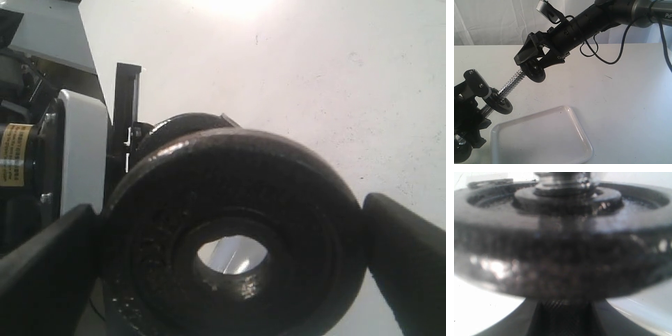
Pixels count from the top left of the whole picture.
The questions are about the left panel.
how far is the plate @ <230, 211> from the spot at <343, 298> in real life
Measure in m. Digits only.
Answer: 0.043
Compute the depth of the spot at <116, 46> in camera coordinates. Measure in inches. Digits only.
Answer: 28.5
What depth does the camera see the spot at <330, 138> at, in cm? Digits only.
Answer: 33.1
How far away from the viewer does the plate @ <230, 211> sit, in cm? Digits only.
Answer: 10.1
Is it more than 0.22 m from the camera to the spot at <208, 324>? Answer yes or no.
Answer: no
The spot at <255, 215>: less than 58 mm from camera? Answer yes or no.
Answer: no
